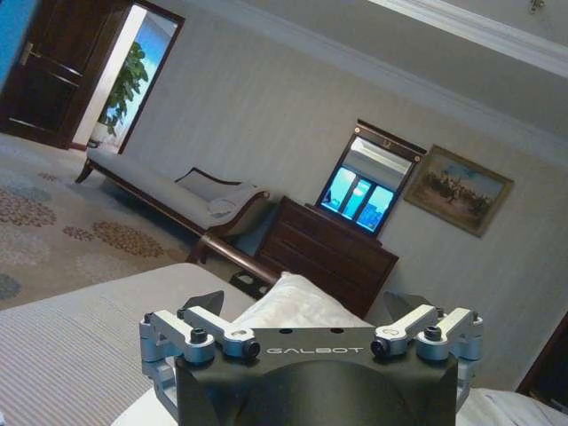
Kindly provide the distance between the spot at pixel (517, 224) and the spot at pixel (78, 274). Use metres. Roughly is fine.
Measured point to point, the spot at pixel (517, 224) and the spot at pixel (78, 274) are 3.6 metres apart.
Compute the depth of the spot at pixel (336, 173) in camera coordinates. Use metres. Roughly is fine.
The range from the camera to the spot at pixel (336, 173) is 3.5 metres.
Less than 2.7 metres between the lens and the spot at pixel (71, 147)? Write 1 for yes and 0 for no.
0
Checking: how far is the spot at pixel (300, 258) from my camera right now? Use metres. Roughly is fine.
Along the camera's viewing axis, the spot at pixel (300, 258) is 3.2 metres out.
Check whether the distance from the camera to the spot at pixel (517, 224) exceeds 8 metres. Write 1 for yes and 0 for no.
0
